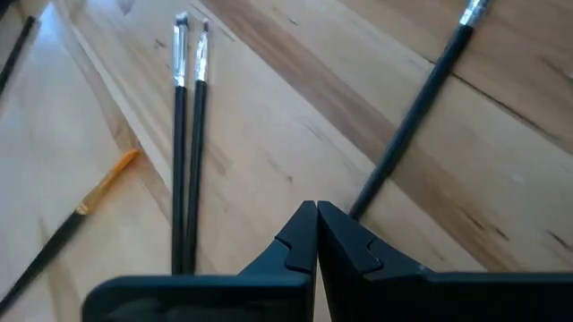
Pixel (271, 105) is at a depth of 141mm.
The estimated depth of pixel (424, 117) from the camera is 111mm.
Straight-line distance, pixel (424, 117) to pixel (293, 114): 56mm.
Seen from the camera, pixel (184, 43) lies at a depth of 175mm.
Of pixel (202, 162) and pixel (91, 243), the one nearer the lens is pixel (202, 162).
